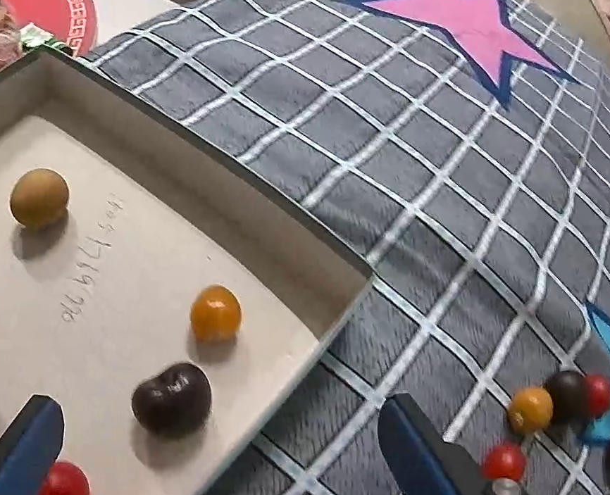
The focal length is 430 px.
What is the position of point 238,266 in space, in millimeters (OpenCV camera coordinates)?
(-28, 8, 181)

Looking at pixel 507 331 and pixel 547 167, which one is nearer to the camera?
pixel 507 331

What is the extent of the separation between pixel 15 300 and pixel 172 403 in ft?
0.28

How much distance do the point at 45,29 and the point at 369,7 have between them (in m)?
0.52

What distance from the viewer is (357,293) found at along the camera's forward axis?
6.33 inches

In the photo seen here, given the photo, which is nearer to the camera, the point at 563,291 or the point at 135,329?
the point at 135,329

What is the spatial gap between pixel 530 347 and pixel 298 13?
26.5 cm

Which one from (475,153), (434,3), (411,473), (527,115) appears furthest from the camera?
(434,3)

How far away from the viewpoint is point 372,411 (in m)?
0.17

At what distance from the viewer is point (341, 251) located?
0.16 meters

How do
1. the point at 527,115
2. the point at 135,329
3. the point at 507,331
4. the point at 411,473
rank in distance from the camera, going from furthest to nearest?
1. the point at 527,115
2. the point at 507,331
3. the point at 135,329
4. the point at 411,473

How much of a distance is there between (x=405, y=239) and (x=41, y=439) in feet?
0.56

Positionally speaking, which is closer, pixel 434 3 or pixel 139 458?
pixel 139 458

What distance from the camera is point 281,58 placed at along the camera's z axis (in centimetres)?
25.4

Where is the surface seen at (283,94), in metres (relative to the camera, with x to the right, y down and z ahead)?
(-0.010, -0.089, 0.240)

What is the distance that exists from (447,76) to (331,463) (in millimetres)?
261

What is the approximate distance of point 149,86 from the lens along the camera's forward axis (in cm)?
22.7

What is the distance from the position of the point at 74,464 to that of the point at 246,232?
11.7 cm

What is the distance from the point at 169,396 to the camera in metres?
0.13

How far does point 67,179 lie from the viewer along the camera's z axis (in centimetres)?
18.3

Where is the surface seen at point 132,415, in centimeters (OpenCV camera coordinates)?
(-6.3, 6.3, 14.3)

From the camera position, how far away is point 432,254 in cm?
20.4

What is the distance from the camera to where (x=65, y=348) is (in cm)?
14.8
